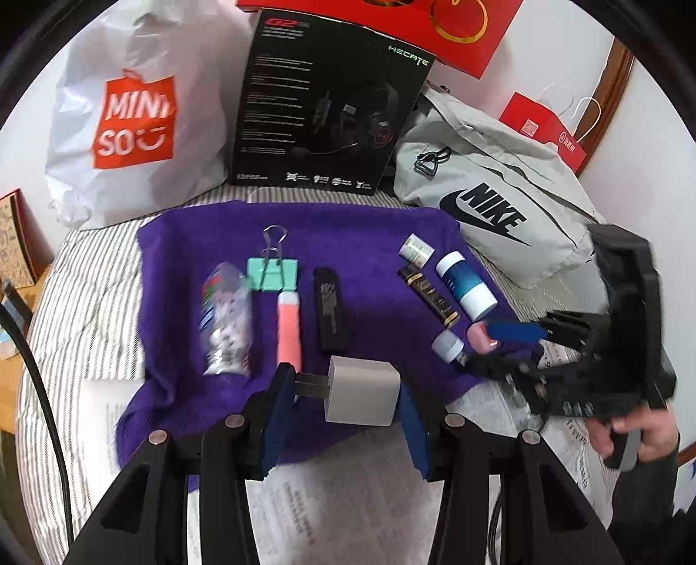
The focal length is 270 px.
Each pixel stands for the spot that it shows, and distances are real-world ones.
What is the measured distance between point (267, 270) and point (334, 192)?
0.649 ft

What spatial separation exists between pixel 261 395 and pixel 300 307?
132 millimetres

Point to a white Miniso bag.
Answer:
[130,130]

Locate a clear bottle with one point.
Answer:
(226, 321)

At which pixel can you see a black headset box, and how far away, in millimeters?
(326, 117), 260 millimeters

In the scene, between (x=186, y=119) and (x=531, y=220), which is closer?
(x=186, y=119)

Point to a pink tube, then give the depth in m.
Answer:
(289, 326), 0.194 m

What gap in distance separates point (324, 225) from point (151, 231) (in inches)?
6.81

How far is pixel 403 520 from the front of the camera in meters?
0.139

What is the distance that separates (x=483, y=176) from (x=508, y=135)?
0.076 m

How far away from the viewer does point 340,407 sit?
102 millimetres

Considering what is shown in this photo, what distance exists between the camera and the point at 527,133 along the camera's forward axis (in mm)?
319

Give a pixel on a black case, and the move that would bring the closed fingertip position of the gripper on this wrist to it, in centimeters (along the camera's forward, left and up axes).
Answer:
[330,313], offset (8.1, 1.0, 2.6)

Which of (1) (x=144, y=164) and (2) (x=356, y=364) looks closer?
(2) (x=356, y=364)

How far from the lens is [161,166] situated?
18.4cm

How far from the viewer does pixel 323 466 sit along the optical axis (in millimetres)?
154

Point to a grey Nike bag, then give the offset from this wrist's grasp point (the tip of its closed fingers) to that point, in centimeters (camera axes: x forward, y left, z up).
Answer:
(491, 182), offset (17.3, -20.6, 20.0)

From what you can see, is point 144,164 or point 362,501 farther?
point 144,164

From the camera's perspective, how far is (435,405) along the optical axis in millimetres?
86

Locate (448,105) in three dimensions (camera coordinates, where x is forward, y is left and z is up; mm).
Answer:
(256, -135, 254)

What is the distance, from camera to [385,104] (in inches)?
10.20

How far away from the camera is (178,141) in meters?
0.175

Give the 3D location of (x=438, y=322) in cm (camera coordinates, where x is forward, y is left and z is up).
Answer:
(25.4, -9.3, -2.1)
